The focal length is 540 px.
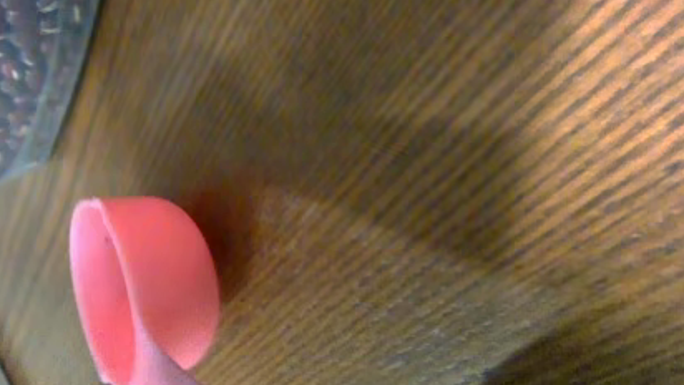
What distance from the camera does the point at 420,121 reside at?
9.1 cm

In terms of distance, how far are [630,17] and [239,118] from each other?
0.074m

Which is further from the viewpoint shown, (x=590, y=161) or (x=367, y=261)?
(x=367, y=261)

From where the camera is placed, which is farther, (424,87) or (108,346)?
(108,346)

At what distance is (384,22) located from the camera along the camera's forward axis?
91mm

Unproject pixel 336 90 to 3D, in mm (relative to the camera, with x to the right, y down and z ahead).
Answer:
(-1, -18, 100)

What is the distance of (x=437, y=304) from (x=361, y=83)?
1.63 inches

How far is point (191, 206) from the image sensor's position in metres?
0.135

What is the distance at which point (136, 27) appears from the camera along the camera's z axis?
0.132 meters

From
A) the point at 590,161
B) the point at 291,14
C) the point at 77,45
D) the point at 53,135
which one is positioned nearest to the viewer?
the point at 590,161

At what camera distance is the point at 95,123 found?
0.154 metres

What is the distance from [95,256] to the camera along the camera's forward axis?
119mm

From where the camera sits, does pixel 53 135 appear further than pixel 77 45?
Yes

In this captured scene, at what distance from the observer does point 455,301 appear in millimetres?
94

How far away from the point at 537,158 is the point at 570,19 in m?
0.019

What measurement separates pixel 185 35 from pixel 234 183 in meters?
0.035

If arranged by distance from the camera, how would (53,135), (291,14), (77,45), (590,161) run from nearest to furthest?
(590,161)
(291,14)
(77,45)
(53,135)

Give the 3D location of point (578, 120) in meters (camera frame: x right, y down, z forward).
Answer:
(0.032, -0.010, 0.077)

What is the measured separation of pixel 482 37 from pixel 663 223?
0.035m

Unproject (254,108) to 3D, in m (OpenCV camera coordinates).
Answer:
(-0.018, -0.017, 0.114)

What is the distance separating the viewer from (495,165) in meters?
0.085

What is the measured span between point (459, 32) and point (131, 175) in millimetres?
102

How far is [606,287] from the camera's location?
7.9 centimetres
